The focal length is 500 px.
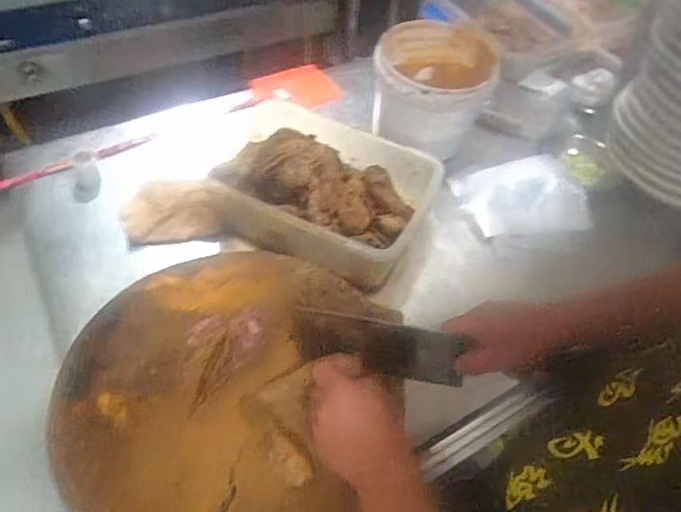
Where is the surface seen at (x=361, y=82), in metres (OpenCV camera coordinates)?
(0.047, -0.382, 1.099)

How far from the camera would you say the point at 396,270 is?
0.760m

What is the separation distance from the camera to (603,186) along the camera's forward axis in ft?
2.934

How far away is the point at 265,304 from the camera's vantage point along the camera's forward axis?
2.163ft

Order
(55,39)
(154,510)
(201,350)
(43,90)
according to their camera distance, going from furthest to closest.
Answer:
(43,90) → (55,39) → (201,350) → (154,510)

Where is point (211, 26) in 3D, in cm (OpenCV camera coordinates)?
(-39.6, -70.3, 153.5)

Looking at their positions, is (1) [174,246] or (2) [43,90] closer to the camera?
(1) [174,246]

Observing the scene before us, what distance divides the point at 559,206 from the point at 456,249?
214mm

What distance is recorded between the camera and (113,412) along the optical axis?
0.556 m

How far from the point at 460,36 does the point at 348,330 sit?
656mm

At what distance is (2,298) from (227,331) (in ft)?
4.504

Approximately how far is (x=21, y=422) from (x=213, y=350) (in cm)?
127.3

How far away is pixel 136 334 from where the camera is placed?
2.039 ft

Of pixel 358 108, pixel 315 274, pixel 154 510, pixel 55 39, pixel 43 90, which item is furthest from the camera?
pixel 43 90

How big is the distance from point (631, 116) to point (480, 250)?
1.262ft

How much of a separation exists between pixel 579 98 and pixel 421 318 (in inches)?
24.94

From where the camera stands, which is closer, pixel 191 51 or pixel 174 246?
pixel 174 246

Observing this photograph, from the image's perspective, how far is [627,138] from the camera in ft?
2.948

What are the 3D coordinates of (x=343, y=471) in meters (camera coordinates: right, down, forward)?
(0.003, 0.205, 0.476)

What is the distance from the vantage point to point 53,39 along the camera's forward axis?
1.322 meters

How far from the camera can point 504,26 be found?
44.70 inches

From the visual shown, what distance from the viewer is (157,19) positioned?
139.1 centimetres

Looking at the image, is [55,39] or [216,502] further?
[55,39]
